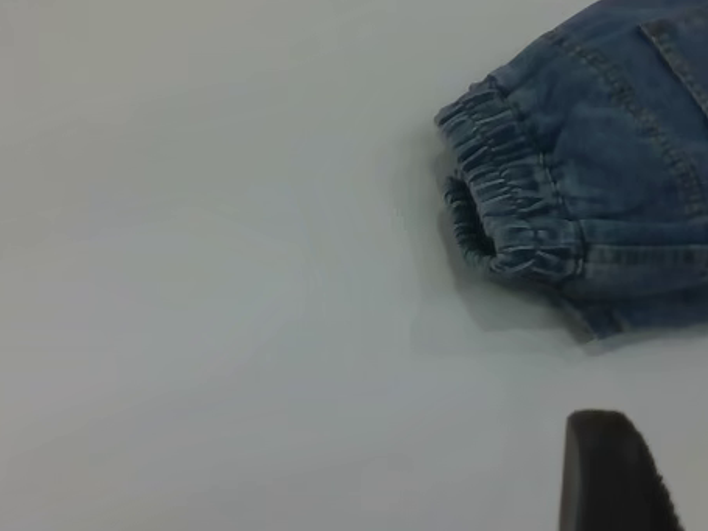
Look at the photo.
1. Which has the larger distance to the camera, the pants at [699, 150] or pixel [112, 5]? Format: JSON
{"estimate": "pixel [112, 5]"}
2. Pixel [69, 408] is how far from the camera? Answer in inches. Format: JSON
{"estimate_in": 18.9}
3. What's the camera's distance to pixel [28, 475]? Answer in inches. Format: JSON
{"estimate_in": 18.1}
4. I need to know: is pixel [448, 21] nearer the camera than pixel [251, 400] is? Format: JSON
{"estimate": false}
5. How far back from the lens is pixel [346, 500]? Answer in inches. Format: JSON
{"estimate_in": 17.6}
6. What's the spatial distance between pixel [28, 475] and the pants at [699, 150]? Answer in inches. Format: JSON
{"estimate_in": 14.7}
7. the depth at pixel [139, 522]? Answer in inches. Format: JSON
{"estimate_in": 17.5}
